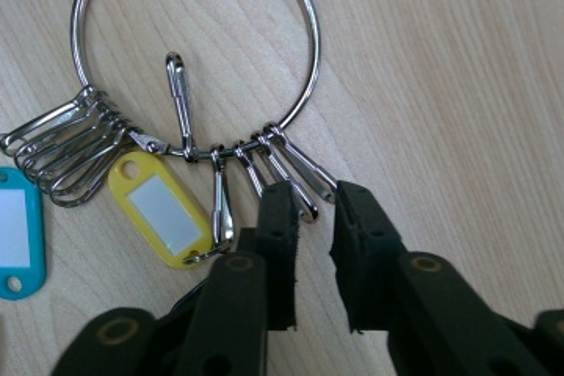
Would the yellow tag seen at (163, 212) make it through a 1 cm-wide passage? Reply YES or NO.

NO

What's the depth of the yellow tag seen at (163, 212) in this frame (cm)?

Somewhere near 12.3 cm.

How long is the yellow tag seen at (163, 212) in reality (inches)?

Somewhere around 1.7 in.

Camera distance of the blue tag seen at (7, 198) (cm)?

Somewhere near 11.7 cm.

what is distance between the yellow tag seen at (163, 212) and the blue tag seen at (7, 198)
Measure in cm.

Approximately 5.3 cm.

